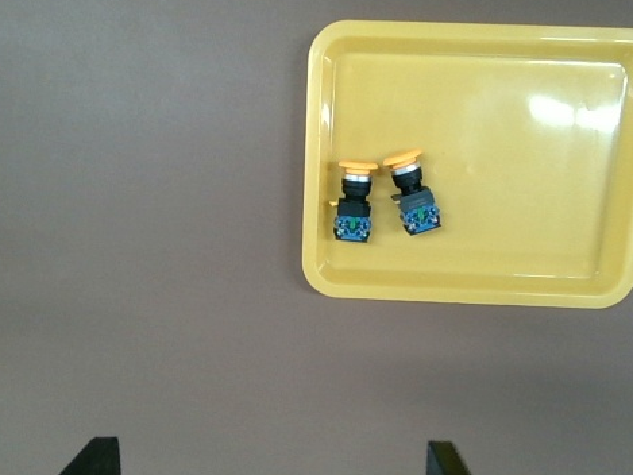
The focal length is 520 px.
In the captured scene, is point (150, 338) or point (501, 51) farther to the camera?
point (150, 338)

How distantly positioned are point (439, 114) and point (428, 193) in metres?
0.083

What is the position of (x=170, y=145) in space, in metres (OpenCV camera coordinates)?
(-0.151, -0.095, 0.544)

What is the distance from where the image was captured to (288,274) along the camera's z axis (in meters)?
0.560

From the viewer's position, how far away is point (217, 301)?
0.567 meters

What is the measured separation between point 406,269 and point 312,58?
232 millimetres

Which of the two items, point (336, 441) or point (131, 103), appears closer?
point (131, 103)

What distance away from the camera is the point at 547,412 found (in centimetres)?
57.1

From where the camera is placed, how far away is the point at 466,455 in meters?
0.582

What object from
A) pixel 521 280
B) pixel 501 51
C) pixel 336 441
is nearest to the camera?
pixel 501 51

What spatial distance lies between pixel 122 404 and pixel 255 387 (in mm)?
158

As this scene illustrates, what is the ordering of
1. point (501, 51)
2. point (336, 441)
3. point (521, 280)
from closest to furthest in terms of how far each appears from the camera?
point (501, 51) < point (521, 280) < point (336, 441)

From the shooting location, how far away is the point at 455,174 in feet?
1.761

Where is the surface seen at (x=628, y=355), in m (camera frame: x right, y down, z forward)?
(0.337, 0.128, 0.557)

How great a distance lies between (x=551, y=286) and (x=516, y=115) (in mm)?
179

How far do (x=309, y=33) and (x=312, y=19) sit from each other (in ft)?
0.042

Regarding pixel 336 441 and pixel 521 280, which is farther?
pixel 336 441

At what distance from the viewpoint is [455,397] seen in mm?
573

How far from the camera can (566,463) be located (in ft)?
1.900

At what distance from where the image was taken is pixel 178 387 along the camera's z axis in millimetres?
584

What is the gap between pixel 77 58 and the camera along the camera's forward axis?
53.4cm

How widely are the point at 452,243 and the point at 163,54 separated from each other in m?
0.352

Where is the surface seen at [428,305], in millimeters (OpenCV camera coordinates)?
(120, 73, 558)
